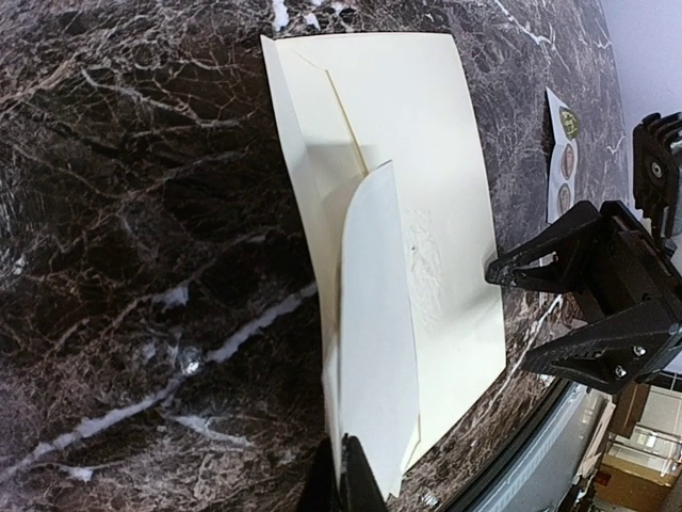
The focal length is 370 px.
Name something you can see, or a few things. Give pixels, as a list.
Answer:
- whiter folded letter (375, 352)

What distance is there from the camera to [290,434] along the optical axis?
0.437 feet

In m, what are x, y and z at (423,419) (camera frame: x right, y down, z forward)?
(0.050, 0.089, 0.183)

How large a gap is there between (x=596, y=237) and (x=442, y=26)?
0.155 meters

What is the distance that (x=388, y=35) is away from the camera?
0.139m

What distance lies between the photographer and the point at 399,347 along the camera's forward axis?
0.149 metres

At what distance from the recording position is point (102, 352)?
0.298 ft

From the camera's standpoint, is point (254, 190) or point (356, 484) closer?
point (356, 484)

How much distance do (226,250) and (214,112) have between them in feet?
0.142

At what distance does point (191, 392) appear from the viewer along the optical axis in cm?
10.9

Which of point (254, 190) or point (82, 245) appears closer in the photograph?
point (82, 245)

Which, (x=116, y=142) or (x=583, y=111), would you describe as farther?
(x=583, y=111)

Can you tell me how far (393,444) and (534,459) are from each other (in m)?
0.292

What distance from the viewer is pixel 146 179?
94mm

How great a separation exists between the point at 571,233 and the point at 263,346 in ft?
0.576

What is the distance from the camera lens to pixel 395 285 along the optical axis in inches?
5.85

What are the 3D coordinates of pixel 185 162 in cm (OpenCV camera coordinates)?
(-4.3, -2.8, 10.0)

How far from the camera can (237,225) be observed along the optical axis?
0.113 m
